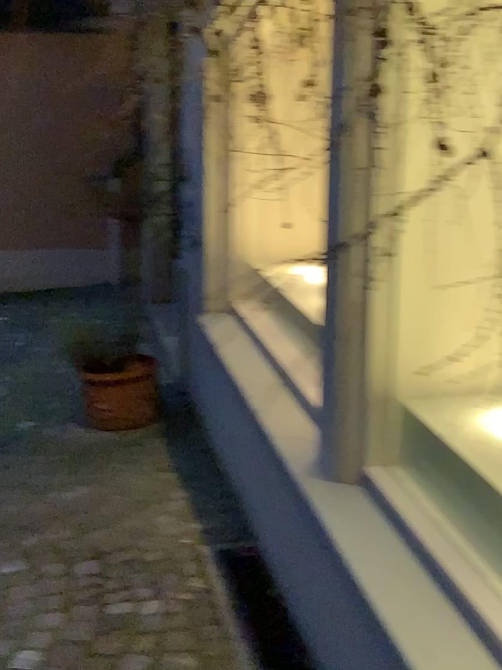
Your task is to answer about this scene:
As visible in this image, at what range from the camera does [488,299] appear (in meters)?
2.33

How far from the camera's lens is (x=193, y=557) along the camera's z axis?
3.05 m

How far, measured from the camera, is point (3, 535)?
3300 mm

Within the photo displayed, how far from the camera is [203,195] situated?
3795mm

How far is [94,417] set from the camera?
4324 mm

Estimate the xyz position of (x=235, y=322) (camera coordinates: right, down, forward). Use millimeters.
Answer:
(-60, -46, 3550)

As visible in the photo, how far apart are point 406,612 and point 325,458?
1.96 ft

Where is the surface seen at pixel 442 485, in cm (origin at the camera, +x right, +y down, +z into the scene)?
(39, 31, 201)

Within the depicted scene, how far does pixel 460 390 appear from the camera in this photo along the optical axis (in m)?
2.35

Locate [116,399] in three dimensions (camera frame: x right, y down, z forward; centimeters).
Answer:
(-60, 29, 430)

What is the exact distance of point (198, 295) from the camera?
13.0 ft

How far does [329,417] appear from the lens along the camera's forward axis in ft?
7.68

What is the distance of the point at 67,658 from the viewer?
2514 mm
